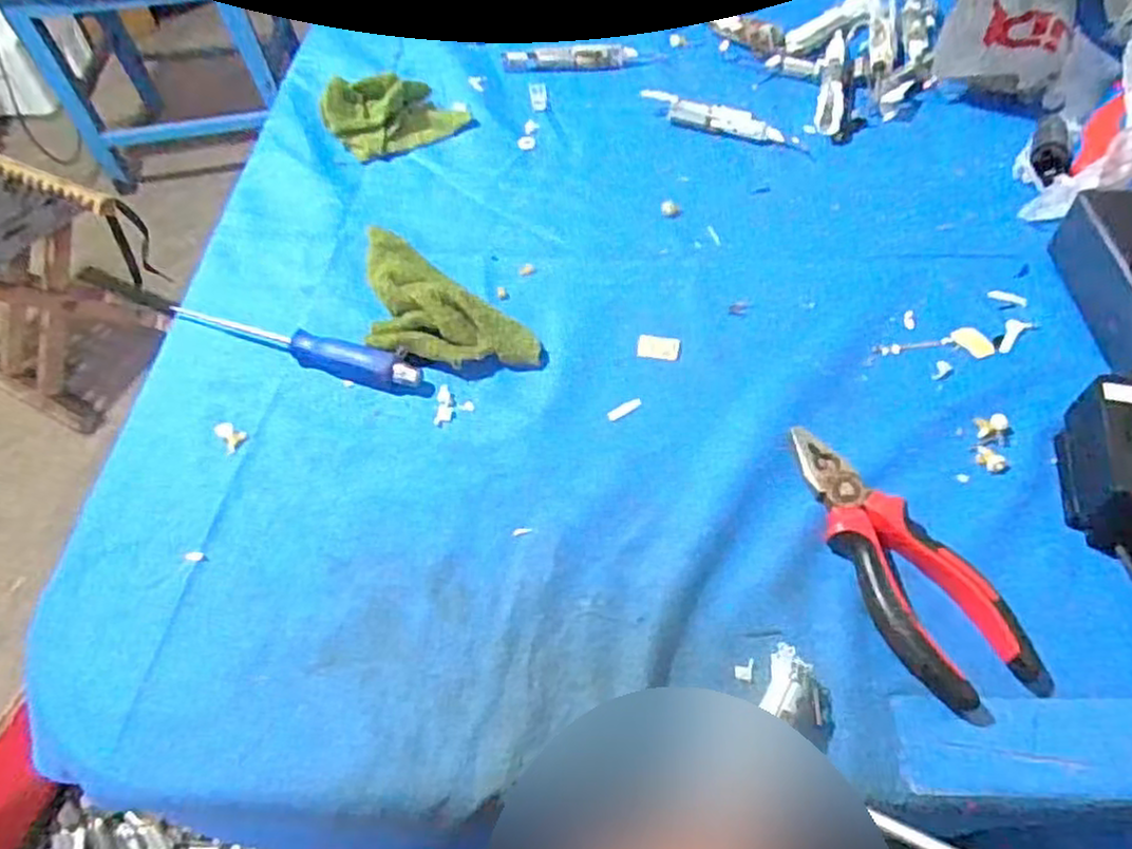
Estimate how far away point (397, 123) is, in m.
0.61
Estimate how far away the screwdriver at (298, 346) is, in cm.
49.0
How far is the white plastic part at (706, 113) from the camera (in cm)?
61.7
